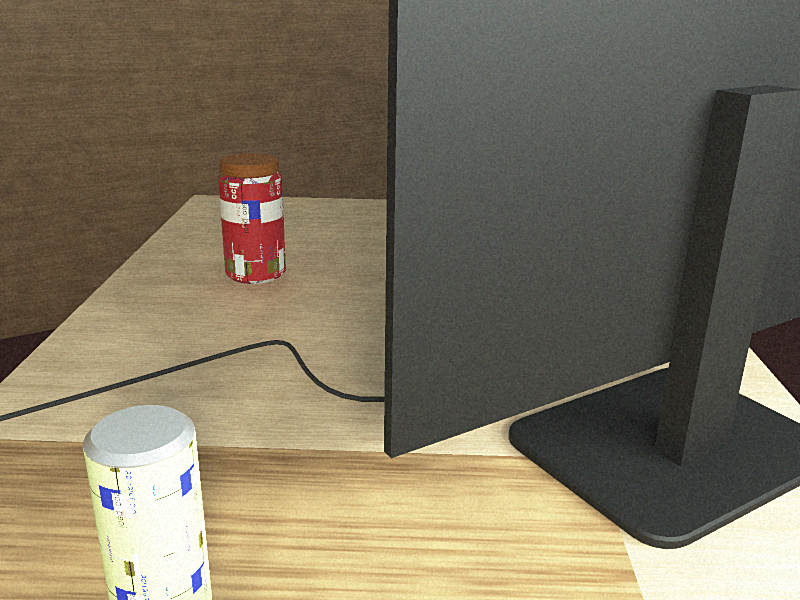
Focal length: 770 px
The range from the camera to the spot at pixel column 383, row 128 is 3.402 meters.
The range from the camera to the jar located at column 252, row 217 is 0.882 meters.
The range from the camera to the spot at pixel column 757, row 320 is 0.612 meters.
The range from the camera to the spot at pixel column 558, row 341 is 0.492 meters.
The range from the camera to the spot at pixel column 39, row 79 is 2.637 meters.
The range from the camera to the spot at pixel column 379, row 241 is 1.074 meters.
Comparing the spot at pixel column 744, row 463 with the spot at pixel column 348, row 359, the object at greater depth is the spot at pixel column 348, row 359.
